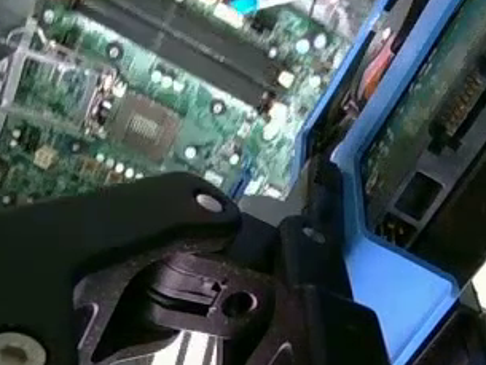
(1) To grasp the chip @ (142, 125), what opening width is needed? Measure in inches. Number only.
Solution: 1.7
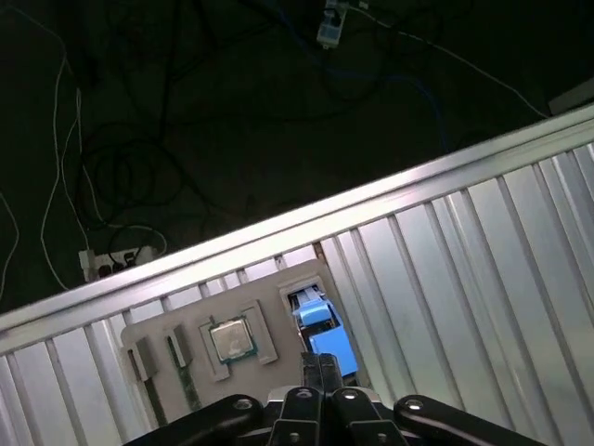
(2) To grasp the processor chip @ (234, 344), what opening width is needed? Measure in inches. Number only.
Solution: 1.3
